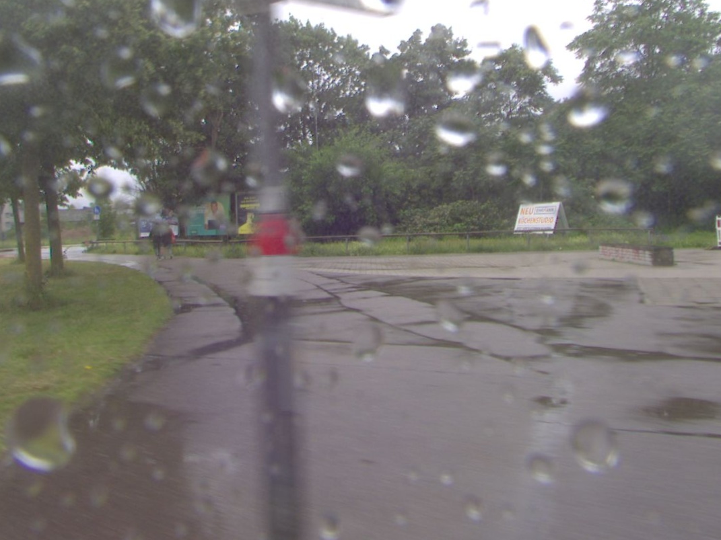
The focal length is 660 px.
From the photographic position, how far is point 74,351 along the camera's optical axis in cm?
766

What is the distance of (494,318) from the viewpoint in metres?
9.24

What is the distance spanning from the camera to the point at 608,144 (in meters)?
40.1

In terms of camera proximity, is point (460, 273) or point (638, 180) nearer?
point (460, 273)

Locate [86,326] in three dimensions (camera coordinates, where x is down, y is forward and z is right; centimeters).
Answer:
(82, 978, -412)

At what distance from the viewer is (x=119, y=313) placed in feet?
36.2

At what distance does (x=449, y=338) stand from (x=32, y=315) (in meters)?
7.49

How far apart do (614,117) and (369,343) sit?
38.9 meters

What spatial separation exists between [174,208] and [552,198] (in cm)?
2423

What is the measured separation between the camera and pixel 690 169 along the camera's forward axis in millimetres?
37189

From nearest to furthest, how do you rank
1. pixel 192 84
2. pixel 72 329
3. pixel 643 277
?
pixel 72 329
pixel 192 84
pixel 643 277

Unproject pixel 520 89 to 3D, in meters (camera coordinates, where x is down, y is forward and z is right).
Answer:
(-11.19, 42.60, 10.27)

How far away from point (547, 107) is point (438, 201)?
8735 millimetres

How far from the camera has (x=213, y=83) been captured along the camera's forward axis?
1054 cm

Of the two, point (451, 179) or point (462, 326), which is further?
point (451, 179)

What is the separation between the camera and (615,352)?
7.08m

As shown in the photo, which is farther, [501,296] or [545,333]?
[501,296]

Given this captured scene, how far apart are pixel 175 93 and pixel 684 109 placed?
34758mm

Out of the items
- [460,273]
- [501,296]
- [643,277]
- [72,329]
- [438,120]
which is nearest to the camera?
[72,329]

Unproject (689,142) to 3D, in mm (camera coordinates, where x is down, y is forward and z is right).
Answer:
(-6798, 37296, 18108)

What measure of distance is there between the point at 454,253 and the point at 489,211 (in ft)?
35.3

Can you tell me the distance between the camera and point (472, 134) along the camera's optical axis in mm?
41462

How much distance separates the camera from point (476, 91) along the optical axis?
138ft
